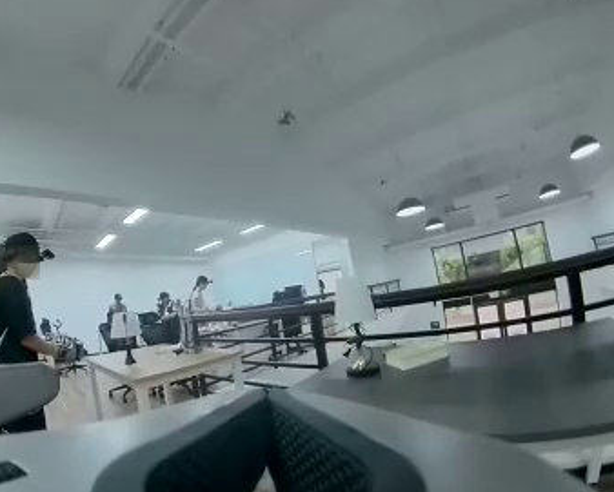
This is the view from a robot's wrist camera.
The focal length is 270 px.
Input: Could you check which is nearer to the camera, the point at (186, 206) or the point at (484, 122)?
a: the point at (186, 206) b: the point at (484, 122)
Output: a
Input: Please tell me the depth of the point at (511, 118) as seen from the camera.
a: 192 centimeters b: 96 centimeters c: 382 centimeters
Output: c
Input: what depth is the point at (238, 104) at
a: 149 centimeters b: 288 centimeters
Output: b
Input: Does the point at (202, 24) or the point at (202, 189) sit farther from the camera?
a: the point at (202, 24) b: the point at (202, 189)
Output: b
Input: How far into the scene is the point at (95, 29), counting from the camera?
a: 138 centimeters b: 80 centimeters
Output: a
